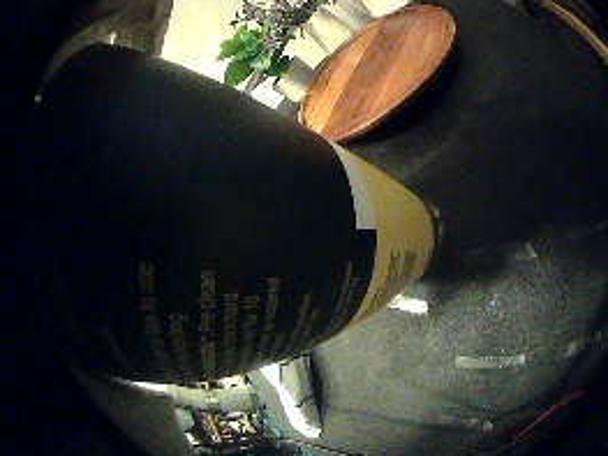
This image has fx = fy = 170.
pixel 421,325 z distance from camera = 10.1 cm
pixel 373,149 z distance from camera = 16.5 cm
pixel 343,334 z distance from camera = 15.8 cm
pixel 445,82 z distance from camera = 9.3 cm
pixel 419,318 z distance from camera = 10.3 cm
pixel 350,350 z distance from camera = 14.8 cm
